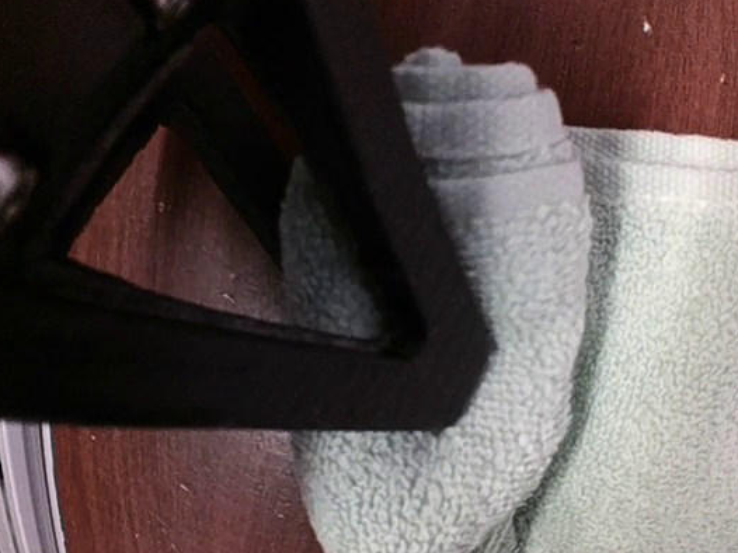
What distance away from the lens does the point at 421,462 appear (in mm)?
59

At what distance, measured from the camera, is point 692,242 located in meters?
0.068

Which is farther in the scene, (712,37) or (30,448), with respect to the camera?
(30,448)

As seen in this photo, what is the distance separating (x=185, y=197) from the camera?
11.8 centimetres

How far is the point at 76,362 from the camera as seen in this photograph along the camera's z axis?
0.031 meters

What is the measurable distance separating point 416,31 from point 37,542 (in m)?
0.282

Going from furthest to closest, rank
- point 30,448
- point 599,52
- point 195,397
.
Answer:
point 30,448
point 599,52
point 195,397

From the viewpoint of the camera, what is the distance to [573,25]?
83mm

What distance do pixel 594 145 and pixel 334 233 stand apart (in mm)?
52

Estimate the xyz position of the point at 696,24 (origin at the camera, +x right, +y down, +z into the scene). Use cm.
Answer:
(6.8, -5.3, 7.3)

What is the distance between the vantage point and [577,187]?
60 mm

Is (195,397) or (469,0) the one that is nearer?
(195,397)

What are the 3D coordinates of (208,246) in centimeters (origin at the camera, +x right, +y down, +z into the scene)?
(-4.1, -0.8, 11.7)

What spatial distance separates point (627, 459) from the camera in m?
0.071

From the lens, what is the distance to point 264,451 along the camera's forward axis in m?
0.117

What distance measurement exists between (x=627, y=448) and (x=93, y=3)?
3.77 inches

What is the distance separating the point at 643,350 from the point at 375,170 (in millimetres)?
55

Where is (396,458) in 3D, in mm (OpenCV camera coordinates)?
(4, 24, 59)

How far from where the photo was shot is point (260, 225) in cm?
8.3

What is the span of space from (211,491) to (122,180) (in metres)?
0.095

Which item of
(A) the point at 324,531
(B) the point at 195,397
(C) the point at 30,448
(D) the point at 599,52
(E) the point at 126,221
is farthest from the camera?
(C) the point at 30,448

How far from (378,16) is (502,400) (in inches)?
3.38

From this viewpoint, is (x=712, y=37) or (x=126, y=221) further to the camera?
(x=126, y=221)
